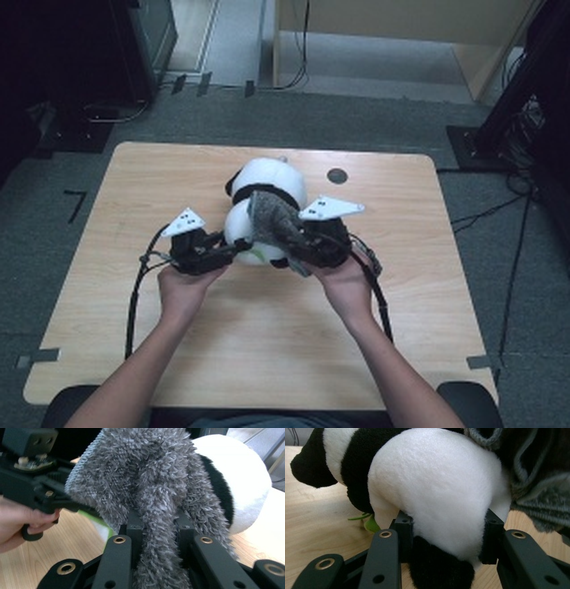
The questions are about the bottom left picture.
How far from the camera would you say the panda at (242, 485) is?
Estimated at 0.147 m.
Is the grey cloth at (148, 478) nearer the camera than the surface at (25, 488), or is it the reverse?
The grey cloth at (148, 478) is nearer the lens.
What distance is the surface at (87, 542) from the camera at?
0.264 m, roughly.
